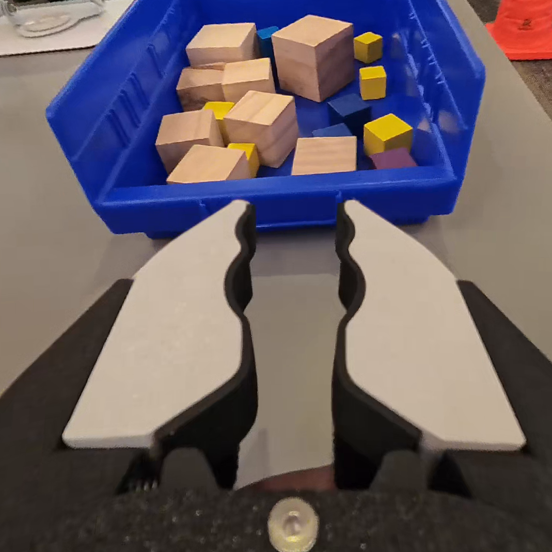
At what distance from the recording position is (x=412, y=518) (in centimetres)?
5.2

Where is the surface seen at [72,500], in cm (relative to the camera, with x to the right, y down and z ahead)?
(-2.6, 2.9, 6.0)

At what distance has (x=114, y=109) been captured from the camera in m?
0.258

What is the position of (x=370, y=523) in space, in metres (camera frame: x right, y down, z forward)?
(0.011, 0.029, 0.052)

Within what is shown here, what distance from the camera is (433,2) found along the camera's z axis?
0.233 metres

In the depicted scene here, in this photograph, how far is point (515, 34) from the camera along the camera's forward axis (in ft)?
5.020

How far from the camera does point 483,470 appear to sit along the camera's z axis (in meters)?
0.060

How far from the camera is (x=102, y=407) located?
0.231 feet

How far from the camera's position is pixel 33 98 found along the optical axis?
1.468 feet

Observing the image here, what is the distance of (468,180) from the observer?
0.905 ft

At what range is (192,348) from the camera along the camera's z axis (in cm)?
7.9
